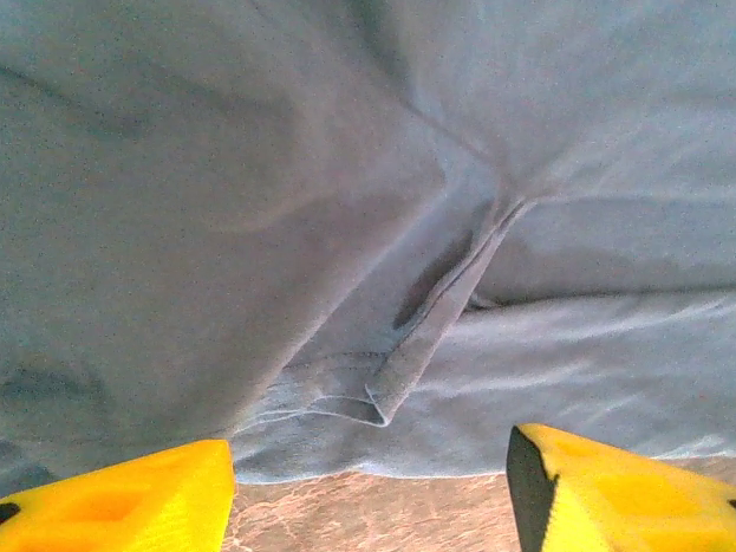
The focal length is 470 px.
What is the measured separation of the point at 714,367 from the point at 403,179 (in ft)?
0.703

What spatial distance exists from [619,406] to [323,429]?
0.523 feet

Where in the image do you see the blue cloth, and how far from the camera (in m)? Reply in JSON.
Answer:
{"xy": [344, 228], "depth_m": 0.178}

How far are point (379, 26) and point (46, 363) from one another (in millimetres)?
166

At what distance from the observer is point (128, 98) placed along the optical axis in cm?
14.6

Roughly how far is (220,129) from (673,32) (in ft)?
0.620

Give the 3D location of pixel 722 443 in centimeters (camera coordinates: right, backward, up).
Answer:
(21.3, -27.9, -10.1)

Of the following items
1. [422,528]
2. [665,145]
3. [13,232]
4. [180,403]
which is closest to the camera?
[13,232]

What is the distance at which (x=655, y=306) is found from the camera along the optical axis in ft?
0.756

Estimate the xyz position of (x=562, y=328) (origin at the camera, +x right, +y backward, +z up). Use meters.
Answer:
(0.092, -0.219, -0.024)

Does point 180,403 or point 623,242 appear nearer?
point 180,403

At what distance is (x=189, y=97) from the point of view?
0.151 m

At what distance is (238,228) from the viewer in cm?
16.7

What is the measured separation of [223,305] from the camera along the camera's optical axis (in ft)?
0.567

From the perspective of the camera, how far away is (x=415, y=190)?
181mm

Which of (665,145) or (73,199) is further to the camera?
(665,145)

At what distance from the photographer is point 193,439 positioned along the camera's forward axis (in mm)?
183

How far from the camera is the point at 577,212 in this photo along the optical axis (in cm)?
20.5
